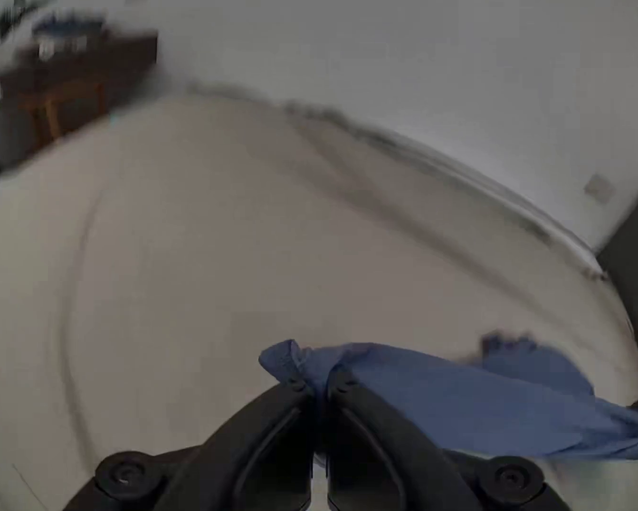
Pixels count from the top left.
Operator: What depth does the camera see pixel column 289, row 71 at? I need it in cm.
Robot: about 83.8 centimetres
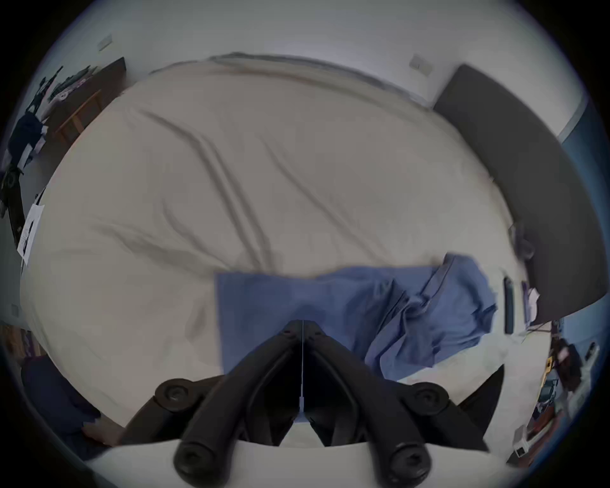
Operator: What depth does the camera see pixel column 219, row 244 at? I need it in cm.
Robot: about 20.1 centimetres
